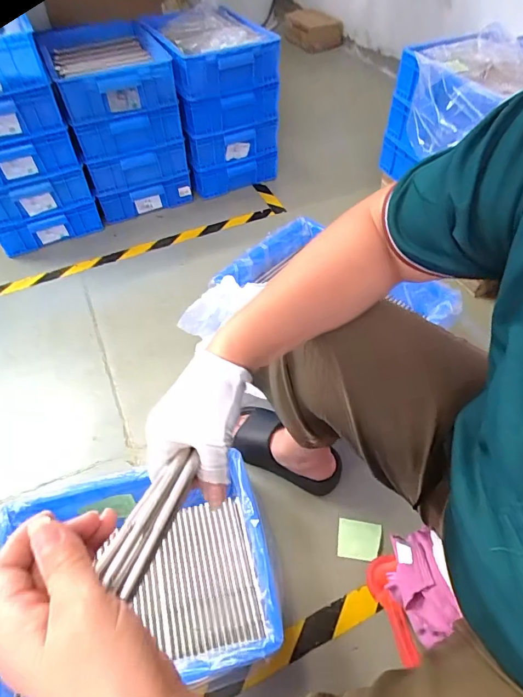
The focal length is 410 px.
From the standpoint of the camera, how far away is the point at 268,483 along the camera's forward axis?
0.794 meters

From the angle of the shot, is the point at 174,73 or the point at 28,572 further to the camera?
the point at 174,73

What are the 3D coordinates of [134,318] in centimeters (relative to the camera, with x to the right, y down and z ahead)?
(-31.5, -7.6, 102.5)

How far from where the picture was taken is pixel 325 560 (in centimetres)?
71.4

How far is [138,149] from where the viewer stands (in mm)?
1111

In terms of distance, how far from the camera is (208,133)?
3.845 ft

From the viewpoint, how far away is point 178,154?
117.9 cm

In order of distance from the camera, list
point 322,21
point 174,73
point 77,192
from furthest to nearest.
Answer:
1. point 322,21
2. point 77,192
3. point 174,73

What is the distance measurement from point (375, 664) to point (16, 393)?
88.7 centimetres

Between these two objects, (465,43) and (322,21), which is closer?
(465,43)

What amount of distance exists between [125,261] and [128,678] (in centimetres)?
109.0

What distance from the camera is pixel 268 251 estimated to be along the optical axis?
3.030 ft

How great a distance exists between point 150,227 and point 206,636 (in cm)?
109.0

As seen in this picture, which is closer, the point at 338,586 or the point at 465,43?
the point at 338,586

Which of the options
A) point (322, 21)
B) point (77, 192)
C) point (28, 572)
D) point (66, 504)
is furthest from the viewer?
point (322, 21)

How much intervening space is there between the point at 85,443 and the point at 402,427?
2.167 feet

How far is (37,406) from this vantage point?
93.0cm

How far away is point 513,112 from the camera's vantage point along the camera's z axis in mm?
247

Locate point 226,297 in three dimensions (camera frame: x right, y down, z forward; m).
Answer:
(-0.070, -0.102, 0.825)

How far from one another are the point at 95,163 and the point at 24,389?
1.989 feet

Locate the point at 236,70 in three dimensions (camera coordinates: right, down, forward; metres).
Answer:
(-0.065, -0.719, 1.069)

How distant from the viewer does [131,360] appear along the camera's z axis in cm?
96.5

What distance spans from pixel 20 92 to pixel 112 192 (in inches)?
12.70
